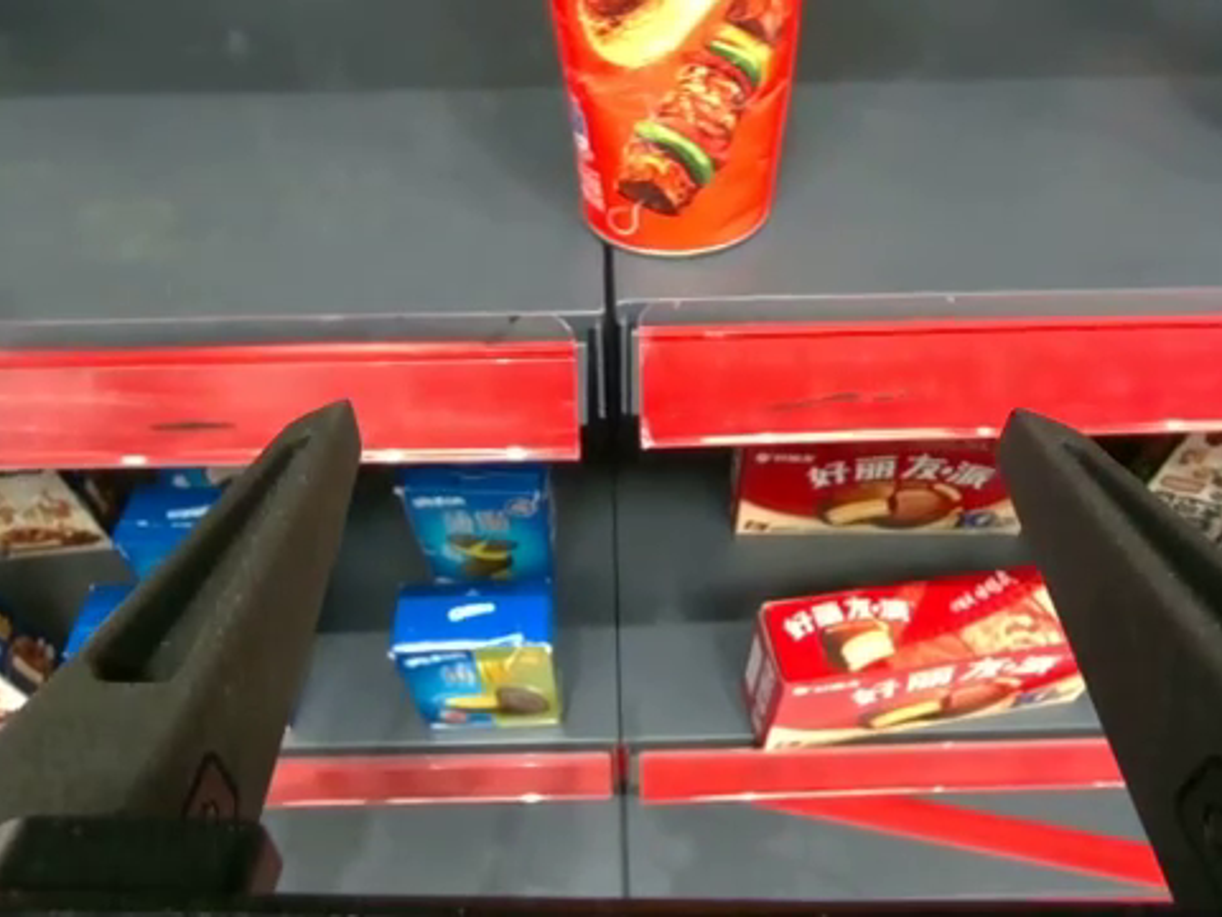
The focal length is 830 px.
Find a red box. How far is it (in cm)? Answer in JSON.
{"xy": [897, 658], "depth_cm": 52.7}
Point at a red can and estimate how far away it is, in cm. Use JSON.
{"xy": [675, 64], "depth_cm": 25.0}
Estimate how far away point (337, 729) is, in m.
0.597
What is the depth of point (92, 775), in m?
0.067
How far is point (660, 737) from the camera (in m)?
0.606
